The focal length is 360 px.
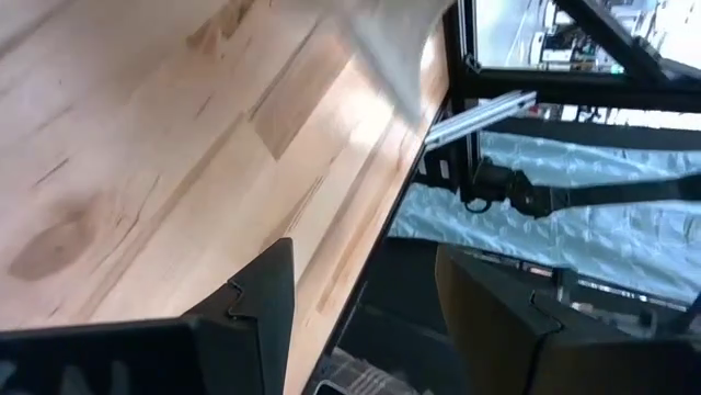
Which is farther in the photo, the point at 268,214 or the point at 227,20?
the point at 268,214

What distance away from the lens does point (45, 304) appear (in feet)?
0.44

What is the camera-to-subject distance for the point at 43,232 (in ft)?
0.42

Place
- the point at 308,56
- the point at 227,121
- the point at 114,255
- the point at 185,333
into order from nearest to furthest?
1. the point at 185,333
2. the point at 114,255
3. the point at 227,121
4. the point at 308,56

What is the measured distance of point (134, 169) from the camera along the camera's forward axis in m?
0.15

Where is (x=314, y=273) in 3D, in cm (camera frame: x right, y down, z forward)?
(-3.1, 5.9, 28.9)

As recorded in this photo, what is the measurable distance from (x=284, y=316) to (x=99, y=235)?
0.11 metres

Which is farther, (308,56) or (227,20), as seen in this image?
(308,56)

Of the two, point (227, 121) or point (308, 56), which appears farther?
point (308, 56)

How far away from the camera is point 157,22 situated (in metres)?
0.15

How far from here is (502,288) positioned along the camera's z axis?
79mm

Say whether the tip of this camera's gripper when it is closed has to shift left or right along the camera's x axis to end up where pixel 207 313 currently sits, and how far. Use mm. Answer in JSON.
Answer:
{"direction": "left", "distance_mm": 35}

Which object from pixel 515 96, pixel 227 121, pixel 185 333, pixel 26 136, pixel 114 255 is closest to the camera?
pixel 185 333

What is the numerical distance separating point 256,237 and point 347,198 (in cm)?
10.4

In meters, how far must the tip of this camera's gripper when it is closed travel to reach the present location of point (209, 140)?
0.12

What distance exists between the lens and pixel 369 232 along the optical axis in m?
0.36

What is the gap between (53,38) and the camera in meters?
0.12

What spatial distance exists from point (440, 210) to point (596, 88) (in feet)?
6.30

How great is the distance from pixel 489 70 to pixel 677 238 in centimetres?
188.5

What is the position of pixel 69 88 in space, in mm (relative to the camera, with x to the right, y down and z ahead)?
(-102, -41, 126)

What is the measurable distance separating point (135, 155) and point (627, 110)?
1.541 feet

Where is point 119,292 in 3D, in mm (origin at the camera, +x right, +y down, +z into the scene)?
(-104, 41, 157)

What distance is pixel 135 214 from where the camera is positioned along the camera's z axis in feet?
0.51

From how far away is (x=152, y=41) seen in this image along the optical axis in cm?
14.7

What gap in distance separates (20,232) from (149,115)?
0.06m

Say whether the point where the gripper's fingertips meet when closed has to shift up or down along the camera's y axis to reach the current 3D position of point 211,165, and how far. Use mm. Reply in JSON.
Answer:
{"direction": "up", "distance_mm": 38}

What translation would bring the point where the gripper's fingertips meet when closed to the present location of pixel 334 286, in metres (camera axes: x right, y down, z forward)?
(-0.027, 0.058, 0.211)
